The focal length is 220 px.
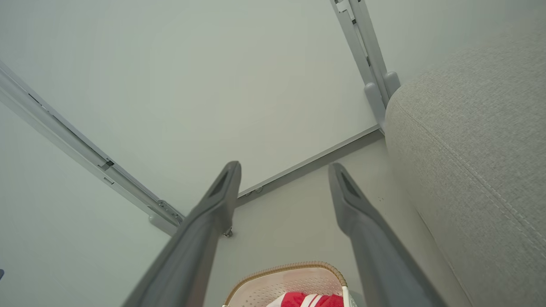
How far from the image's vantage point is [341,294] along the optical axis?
442 mm

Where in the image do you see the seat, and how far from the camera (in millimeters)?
(481, 159), 225 millimeters

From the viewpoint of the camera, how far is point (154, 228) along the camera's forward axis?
0.851m

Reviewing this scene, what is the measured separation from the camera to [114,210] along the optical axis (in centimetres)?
74.7

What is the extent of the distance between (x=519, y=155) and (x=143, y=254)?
96.6 cm

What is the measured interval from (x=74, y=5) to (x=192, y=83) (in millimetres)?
373

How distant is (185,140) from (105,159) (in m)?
0.343

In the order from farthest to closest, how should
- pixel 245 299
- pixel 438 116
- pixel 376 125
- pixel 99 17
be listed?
pixel 376 125 → pixel 99 17 → pixel 245 299 → pixel 438 116

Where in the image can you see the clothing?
(303, 300)

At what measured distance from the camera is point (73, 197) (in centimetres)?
65.6

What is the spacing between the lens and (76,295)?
562mm

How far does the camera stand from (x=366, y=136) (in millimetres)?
875

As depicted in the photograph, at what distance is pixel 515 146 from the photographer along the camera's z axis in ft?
0.666

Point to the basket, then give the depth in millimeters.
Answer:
[285,280], 497 millimeters

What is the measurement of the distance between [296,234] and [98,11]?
0.884m

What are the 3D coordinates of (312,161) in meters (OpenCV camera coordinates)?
(0.172, 0.038, 0.952)

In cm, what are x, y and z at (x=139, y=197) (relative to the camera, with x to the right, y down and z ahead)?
(-54.3, 17.8, 88.9)

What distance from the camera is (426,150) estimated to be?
302mm

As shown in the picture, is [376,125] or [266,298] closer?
[266,298]

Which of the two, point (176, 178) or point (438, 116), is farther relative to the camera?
point (176, 178)
